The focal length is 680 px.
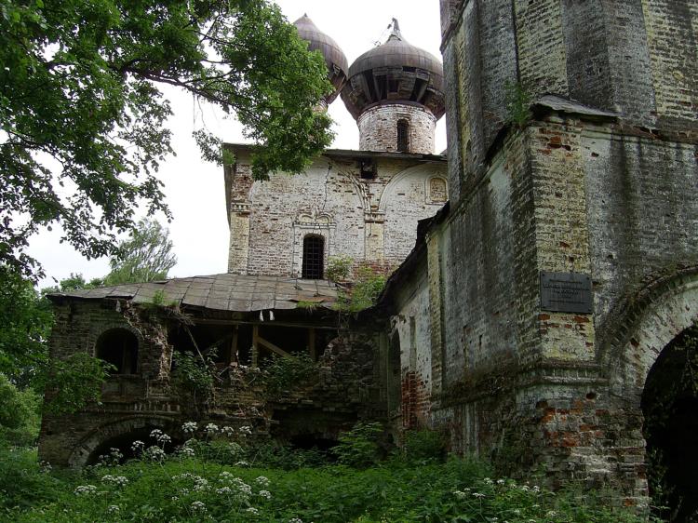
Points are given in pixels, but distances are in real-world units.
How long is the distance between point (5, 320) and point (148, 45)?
4000 mm

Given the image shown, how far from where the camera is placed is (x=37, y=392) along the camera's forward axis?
996 cm

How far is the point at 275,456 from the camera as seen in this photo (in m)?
12.7

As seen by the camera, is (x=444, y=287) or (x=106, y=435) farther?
(x=106, y=435)

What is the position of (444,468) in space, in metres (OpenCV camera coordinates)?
(1.13, 2.44, 8.02)

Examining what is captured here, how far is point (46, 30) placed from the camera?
6117 millimetres

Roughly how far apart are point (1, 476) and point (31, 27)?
6.38m

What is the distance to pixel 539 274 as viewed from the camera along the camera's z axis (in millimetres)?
7312

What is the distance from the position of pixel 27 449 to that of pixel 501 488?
22.0 m

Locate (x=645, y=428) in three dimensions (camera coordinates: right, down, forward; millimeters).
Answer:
(3555, 2003, 8156)

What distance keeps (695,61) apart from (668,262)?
2949 millimetres

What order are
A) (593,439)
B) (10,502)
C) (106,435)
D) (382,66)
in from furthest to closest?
(382,66)
(106,435)
(10,502)
(593,439)

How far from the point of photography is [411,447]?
33.6 feet

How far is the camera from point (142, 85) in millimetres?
10414

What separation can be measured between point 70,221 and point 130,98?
1891 mm

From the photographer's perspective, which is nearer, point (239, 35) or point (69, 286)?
point (239, 35)

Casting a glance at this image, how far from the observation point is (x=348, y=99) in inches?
915

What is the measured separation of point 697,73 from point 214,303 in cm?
1064

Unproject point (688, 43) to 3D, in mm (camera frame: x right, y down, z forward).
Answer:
(4395, -2828, 8812)

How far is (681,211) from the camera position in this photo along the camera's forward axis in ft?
25.9

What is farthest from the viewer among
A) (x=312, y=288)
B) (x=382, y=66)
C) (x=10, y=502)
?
(x=382, y=66)

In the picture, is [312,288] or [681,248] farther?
[312,288]

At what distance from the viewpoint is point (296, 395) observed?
14.5 meters
